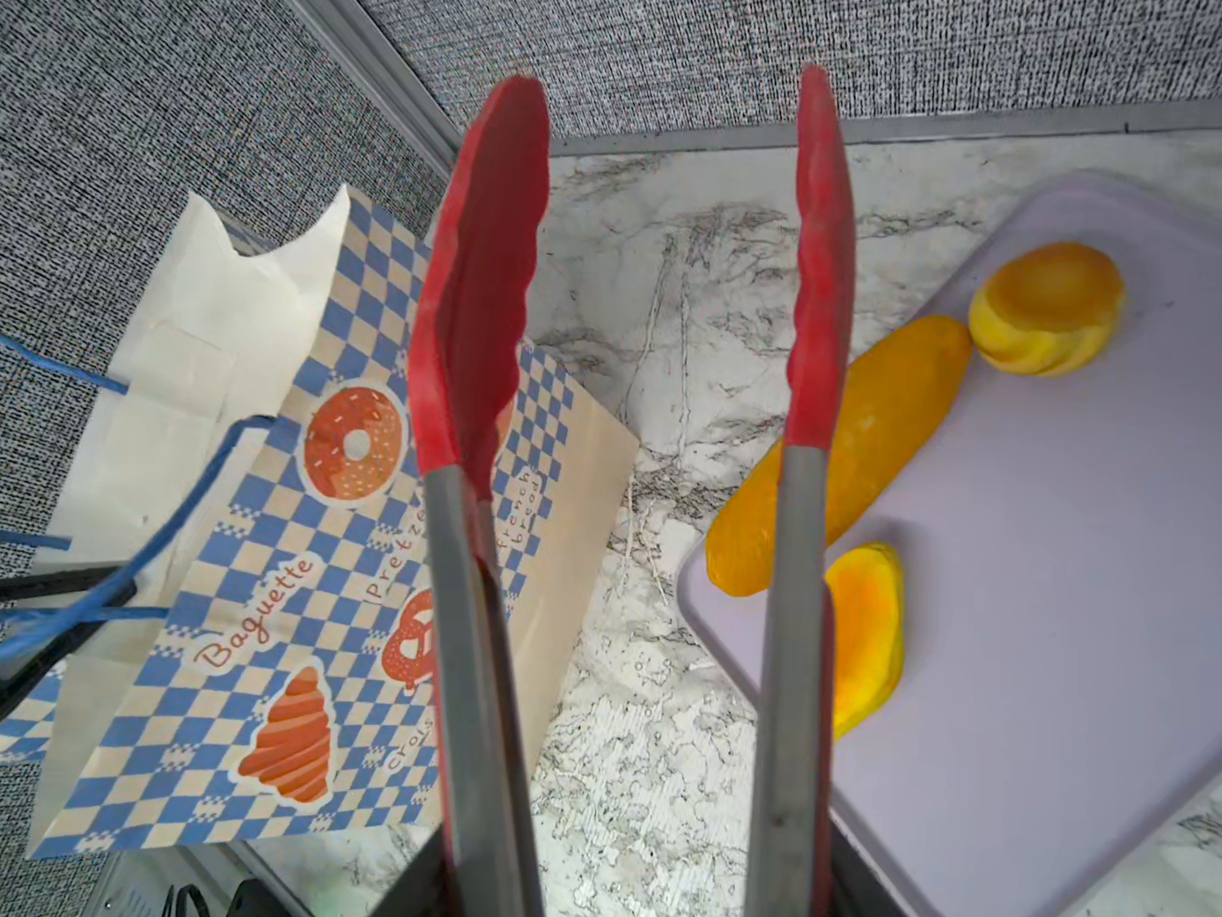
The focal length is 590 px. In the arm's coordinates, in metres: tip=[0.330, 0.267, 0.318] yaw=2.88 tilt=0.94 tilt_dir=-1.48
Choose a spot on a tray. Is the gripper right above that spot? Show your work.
Tray: at (1166, 522)
Where the gripper would land: (633, 846)
Error right in the image ~ 0.181 m
Error up in the image ~ 0.124 m
Image right, in the arm's axes = (cos(yaw), sin(yaw)) = (cos(2.88), sin(2.88)) = (-0.966, 0.259)
Image up, in the arm's axes = (-sin(yaw), cos(yaw)) = (-0.259, -0.966)
Move = error right * image right + error up * image up = 0.181 * (-0.966, 0.259) + 0.124 * (-0.259, -0.966) = (-0.207, -0.073) m
Target = tip + move = (0.330, 0.267) + (-0.207, -0.073) = (0.123, 0.194) m
Length of the move = sqrt((-0.207)**2 + (-0.073)**2) = 0.219 m
Lined up (within 0.02 m)? 0.219 >= 0.02, so no
